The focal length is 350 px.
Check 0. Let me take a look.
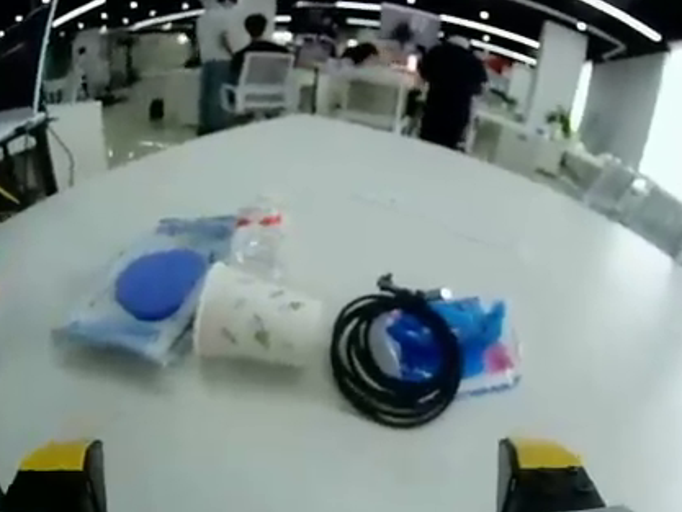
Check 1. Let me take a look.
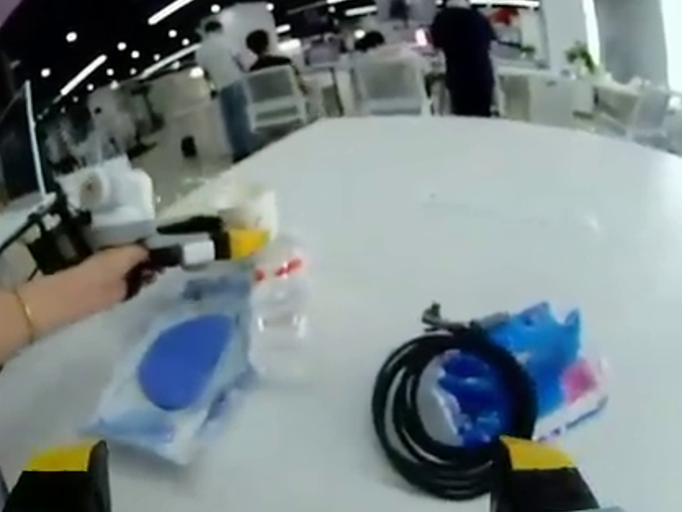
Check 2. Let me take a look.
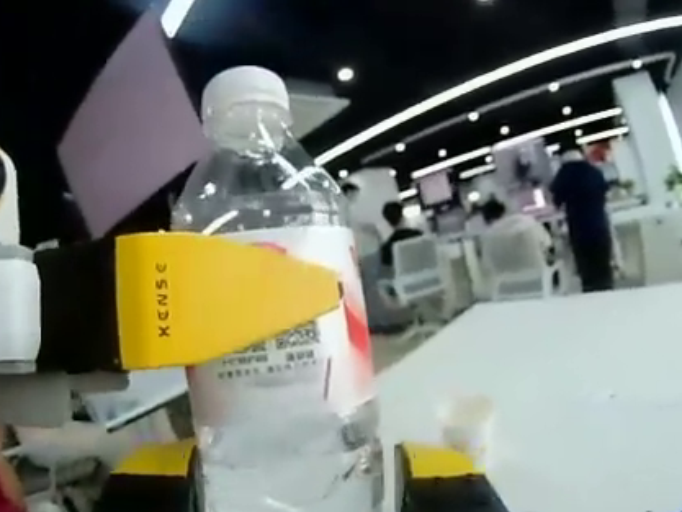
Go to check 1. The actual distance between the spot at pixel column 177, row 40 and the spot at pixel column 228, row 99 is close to 208.8 centimeters.
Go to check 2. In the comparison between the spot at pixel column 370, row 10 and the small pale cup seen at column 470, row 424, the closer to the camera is the small pale cup seen at column 470, row 424.
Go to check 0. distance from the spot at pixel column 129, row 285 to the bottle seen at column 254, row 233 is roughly 12.6 centimeters
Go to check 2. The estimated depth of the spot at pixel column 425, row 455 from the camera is 8.6 centimeters.
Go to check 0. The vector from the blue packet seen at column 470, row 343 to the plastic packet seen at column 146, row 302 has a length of 28.1 centimeters.
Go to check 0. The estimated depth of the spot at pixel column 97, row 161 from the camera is 166.5 centimeters.
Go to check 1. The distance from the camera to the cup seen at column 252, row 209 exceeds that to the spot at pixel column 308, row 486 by 18.9 centimeters.
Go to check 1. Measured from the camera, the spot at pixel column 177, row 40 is 394.9 centimeters away.
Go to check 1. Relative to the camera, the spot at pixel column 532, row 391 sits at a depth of 17.7 centimeters.
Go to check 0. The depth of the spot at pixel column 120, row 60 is 366.2 centimeters.
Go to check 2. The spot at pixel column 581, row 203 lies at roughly 205.7 centimeters from the camera.
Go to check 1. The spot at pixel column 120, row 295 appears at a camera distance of 29.4 centimeters.
